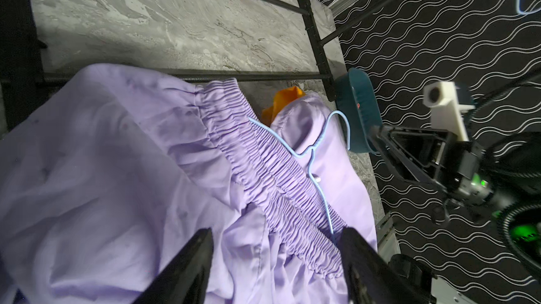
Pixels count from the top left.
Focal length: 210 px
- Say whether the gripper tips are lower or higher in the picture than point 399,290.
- higher
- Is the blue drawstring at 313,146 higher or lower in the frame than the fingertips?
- higher
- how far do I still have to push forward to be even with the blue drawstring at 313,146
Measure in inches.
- around 6.2 inches
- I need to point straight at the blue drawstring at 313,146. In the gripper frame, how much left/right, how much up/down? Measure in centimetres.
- 4.3 centimetres right, 5.4 centimetres down
